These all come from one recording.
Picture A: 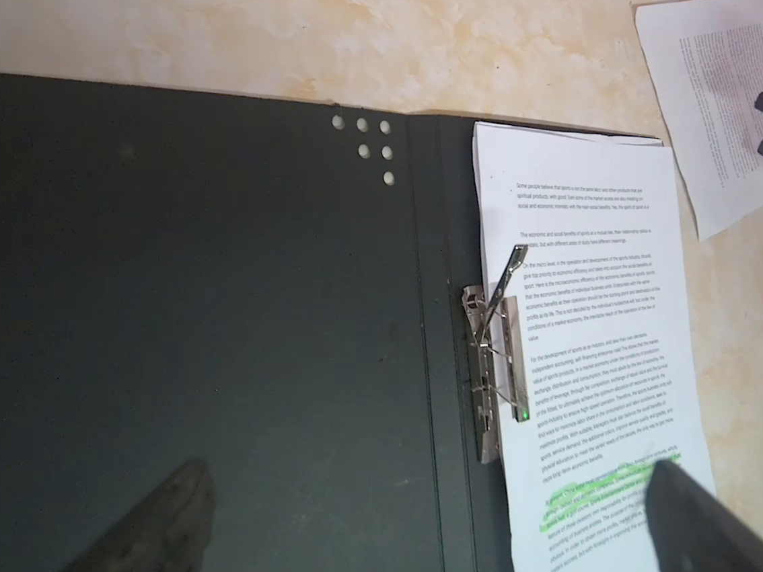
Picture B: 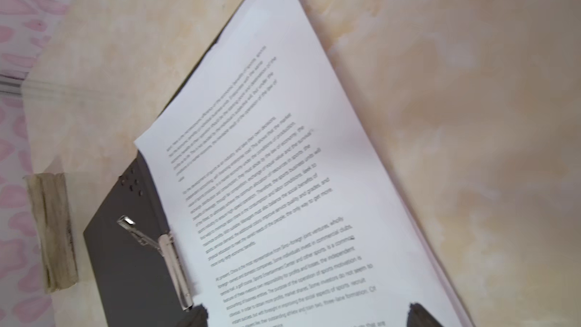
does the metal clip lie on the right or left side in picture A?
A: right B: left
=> A
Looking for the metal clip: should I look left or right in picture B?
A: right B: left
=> B
